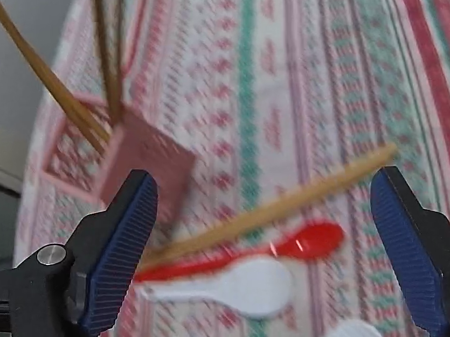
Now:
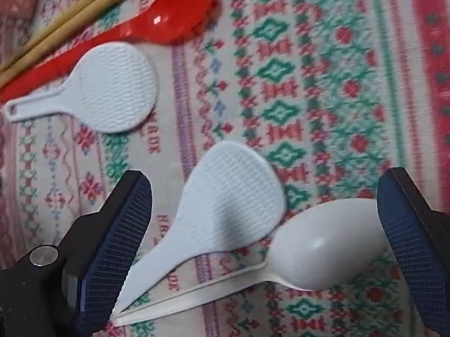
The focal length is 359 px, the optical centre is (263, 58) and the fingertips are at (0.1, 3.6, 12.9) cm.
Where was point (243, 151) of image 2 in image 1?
[358, 326]
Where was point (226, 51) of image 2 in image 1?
[347, 265]
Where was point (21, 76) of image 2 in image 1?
[163, 269]
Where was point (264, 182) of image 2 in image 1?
out of view
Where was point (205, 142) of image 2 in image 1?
[331, 322]
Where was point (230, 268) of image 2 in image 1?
out of view
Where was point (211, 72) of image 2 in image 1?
[337, 278]
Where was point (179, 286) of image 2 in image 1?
out of view
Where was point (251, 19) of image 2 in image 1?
[365, 246]
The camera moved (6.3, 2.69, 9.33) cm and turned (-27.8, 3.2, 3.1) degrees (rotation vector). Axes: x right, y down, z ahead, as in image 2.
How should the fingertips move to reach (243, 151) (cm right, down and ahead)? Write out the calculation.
In image 1: (358, 326)
Lens distortion: too large to triangulate
Depth ≈ 14.1 cm
Right of the camera = (x - centre x) × depth / focal length = (243 - 263) × 14.1 / 359 = -0.8 cm
Down from the camera = (y - centre y) × depth / focal length = (151 - 58) × 14.1 / 359 = 3.7 cm
Offset = (right, down, depth) - fingertips = (-0.8, 3.7, 14.1) - (0.1, 3.6, 12.9) = (-0.9, 0.1, 1.2) cm
Is that point where the fingertips would close? maybe
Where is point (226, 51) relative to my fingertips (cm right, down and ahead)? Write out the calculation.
In image 1: (347, 265)
Lens distortion: too large to triangulate
Depth ≈ 14.9 cm
Right of the camera = (x - centre x) × depth / focal length = (226 - 263) × 14.9 / 359 = -1.5 cm
Down from the camera = (y - centre y) × depth / focal length = (51 - 58) × 14.9 / 359 = -0.3 cm
Offset = (right, down, depth) - fingertips = (-1.5, -0.3, 14.9) - (0.1, 3.6, 12.9) = (-1.6, -3.9, 2.0) cm
Is that point where the fingertips would close? no
